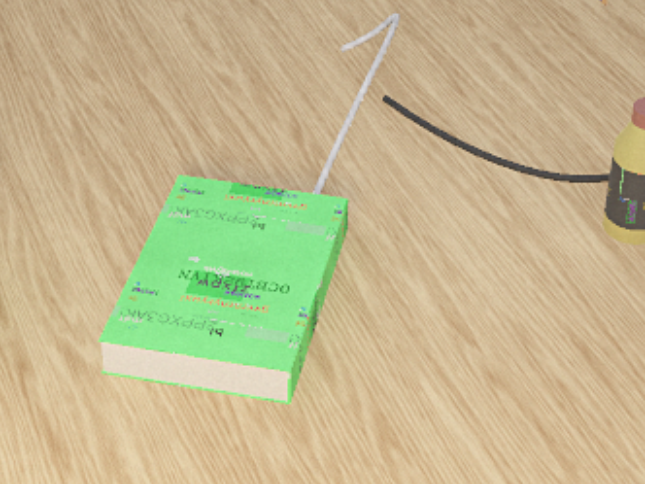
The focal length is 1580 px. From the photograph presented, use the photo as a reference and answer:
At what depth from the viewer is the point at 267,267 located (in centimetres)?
126.6

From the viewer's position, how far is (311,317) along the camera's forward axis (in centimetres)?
123.6

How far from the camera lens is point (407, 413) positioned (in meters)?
1.188

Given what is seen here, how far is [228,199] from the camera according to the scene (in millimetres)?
1336

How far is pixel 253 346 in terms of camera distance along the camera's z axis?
1.192 m

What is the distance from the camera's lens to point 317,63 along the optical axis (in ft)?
5.149
